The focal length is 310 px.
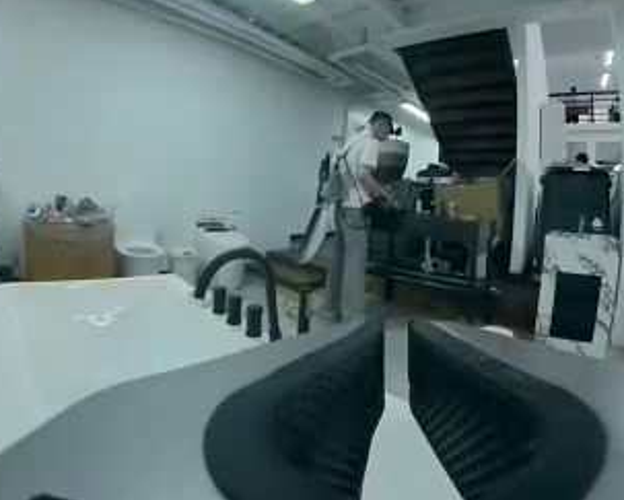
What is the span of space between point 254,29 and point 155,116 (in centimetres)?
167.0

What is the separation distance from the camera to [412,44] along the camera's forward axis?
3.582 metres

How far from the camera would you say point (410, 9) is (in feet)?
10.336

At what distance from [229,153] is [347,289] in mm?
2703

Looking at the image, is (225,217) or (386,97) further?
(386,97)

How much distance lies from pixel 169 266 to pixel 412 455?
342.7cm

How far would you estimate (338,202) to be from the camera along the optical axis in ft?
9.332

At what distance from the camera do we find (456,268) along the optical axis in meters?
3.548

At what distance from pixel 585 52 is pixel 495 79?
71.32 inches

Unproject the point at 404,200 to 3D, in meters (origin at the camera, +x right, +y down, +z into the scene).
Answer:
(1.121, -0.586, 3.675)

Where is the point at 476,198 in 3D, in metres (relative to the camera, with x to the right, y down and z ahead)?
(1.733, -0.497, 2.962)

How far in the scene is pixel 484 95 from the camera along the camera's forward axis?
3.917 m

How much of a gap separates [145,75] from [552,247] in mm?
4670

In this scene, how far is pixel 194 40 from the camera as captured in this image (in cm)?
357.5

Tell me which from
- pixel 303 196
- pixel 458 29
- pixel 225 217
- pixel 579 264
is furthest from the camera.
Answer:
pixel 303 196

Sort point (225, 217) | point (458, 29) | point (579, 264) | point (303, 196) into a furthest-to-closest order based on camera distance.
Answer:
point (303, 196), point (225, 217), point (458, 29), point (579, 264)

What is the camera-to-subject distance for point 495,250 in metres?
3.201

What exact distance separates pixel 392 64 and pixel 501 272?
3.803 meters

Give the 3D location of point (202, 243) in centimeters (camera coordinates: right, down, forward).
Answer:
(-137.4, -4.8, 407.4)

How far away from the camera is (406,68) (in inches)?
166.98

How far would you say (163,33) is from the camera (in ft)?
10.792

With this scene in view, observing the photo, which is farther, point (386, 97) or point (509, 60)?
point (386, 97)

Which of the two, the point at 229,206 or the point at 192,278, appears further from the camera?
the point at 229,206
